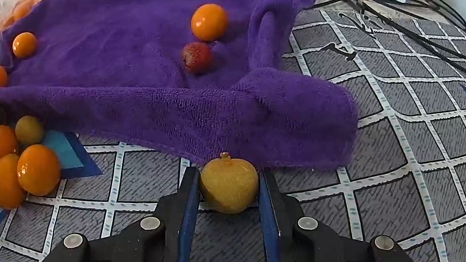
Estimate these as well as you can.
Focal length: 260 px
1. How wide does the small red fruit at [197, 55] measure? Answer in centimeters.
Best guess: 2.1 cm.
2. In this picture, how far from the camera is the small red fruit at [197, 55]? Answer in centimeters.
17.3 cm from the camera.
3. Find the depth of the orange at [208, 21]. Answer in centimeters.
It's about 19.4 cm away.
